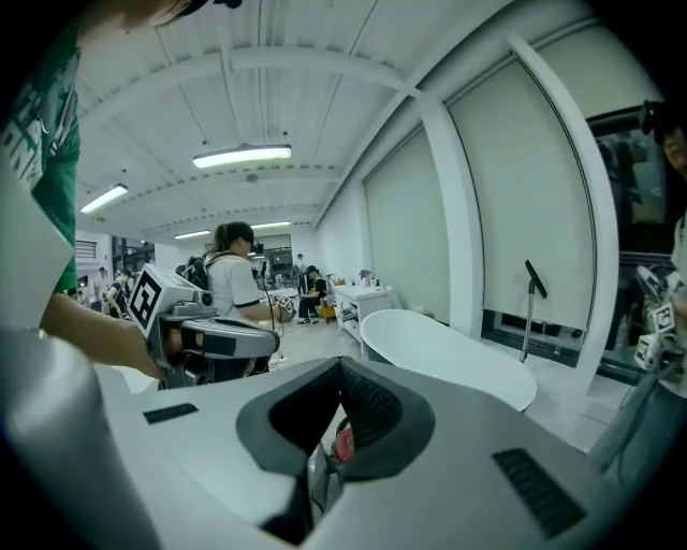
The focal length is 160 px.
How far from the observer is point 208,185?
1.96 m

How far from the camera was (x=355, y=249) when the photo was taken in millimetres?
2921

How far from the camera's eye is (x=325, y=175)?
258.4 cm

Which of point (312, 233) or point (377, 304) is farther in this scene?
point (312, 233)

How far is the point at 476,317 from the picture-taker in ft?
3.40

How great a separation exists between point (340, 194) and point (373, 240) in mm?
1406

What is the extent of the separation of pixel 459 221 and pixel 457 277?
16.95 inches

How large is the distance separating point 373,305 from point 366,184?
2.05 m

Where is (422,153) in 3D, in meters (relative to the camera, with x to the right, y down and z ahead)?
(0.832, -1.333, 1.370)

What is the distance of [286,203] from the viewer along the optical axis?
3923mm

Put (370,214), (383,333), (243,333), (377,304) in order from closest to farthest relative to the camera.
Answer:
(243,333)
(383,333)
(377,304)
(370,214)

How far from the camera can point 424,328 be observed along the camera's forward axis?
1296 mm

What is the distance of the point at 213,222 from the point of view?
3.62m

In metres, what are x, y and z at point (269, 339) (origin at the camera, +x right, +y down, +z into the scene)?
(-0.077, 0.064, 0.151)

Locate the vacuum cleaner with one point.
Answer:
[344,442]

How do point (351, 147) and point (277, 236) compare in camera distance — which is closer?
point (351, 147)

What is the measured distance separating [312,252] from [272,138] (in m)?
3.26

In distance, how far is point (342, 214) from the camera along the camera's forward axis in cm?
328.4
